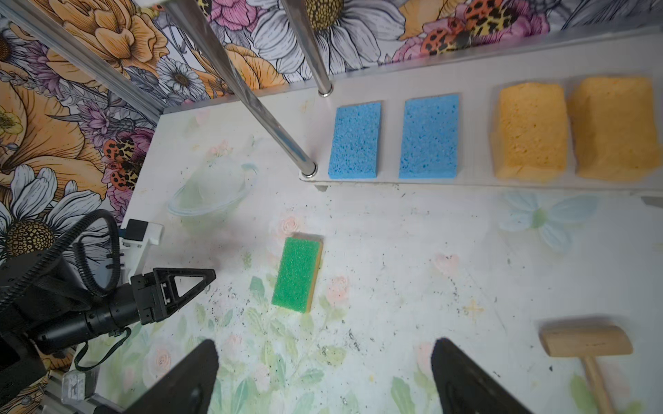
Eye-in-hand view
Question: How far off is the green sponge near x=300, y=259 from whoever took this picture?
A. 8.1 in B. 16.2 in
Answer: B.

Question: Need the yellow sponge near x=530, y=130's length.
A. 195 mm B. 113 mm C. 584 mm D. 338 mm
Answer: B.

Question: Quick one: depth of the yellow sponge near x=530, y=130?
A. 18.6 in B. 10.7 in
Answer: B.

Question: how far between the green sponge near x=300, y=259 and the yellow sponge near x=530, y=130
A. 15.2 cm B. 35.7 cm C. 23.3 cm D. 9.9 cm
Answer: B.

